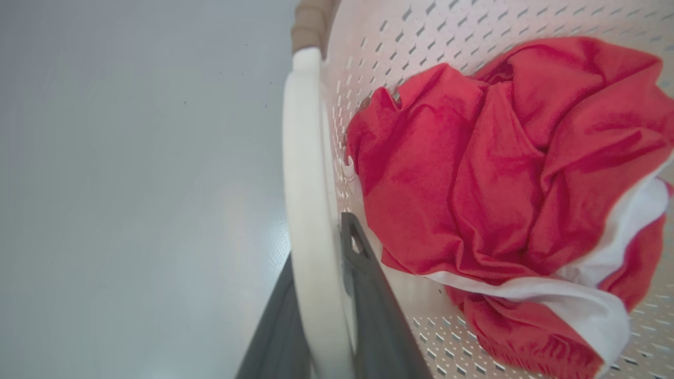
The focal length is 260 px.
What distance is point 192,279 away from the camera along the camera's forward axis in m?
0.216

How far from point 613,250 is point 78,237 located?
0.380 metres

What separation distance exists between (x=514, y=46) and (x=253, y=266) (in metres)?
0.251

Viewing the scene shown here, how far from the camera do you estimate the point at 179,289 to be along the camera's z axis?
21.7 cm

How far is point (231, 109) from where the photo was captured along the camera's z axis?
21.4 cm

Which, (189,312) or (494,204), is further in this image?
(189,312)

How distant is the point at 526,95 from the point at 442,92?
1.88 inches

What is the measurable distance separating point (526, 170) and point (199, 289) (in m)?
0.260

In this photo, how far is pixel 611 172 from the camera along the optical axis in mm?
123

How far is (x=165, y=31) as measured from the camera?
0.700ft

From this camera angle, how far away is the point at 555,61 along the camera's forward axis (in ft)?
0.481

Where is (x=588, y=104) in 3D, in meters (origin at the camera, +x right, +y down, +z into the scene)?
(0.138, -0.042, 0.131)

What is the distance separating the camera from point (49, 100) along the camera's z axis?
217 mm

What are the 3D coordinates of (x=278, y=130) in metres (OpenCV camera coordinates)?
(-0.046, -0.043, 0.214)

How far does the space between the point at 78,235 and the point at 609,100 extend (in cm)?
39.5

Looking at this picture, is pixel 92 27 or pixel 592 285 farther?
pixel 92 27

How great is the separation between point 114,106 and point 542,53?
1.066 ft

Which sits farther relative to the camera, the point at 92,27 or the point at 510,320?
the point at 92,27

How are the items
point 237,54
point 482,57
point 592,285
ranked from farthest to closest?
point 237,54 > point 482,57 > point 592,285

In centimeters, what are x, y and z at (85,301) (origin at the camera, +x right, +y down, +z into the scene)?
(-22.2, 10.8, 21.7)

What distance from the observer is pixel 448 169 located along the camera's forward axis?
16.8cm

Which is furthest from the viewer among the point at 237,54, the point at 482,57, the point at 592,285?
the point at 237,54

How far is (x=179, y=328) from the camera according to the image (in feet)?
0.713
